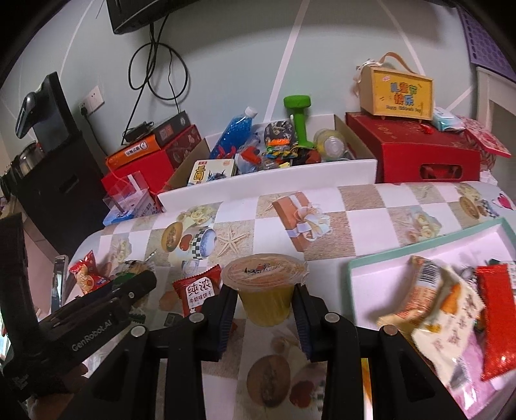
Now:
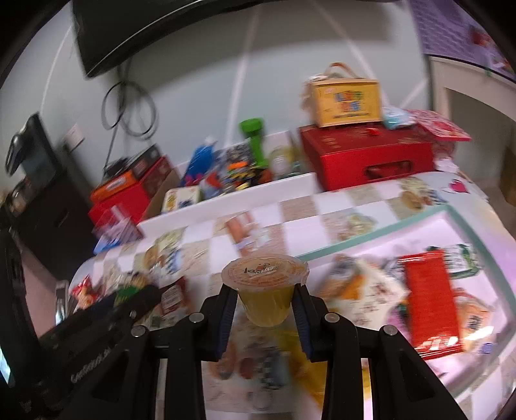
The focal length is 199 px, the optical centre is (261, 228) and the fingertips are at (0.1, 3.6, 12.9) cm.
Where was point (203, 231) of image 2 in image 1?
[241, 210]
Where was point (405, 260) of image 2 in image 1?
[480, 271]
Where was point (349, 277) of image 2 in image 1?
[443, 286]
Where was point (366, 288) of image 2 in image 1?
[462, 301]
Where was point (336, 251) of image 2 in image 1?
[412, 253]
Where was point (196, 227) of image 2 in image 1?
[231, 205]
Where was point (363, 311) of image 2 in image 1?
[458, 327]
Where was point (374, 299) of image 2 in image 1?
[466, 312]
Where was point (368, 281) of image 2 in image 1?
[463, 293]
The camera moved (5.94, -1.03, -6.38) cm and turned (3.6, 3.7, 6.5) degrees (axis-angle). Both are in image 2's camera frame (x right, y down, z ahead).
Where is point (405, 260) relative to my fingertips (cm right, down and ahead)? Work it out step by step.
Same point in image 1: (480, 271)
Lens distortion: too large to triangulate
Depth ~ 17.7 cm
Right of the camera ~ 16.0 cm
Down from the camera ~ 3.6 cm
From the fingertips = (right, down, depth) - fingertips = (16.0, 3.6, 17.7) - (0.1, 3.6, 12.9) = (15.9, 0.0, 4.8) cm
Would closing now pinch that exact spot? no
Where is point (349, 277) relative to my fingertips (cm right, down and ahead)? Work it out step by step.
Same point in image 1: (443, 286)
Lens distortion: too large to triangulate
Depth ~ 18.3 cm
Right of the camera ~ 9.0 cm
Down from the camera ~ 5.0 cm
From the fingertips = (right, down, depth) - fingertips = (9.0, 5.0, 18.3) - (0.1, 3.6, 12.9) = (8.9, 1.4, 5.4) cm
Would closing now pinch that exact spot? no
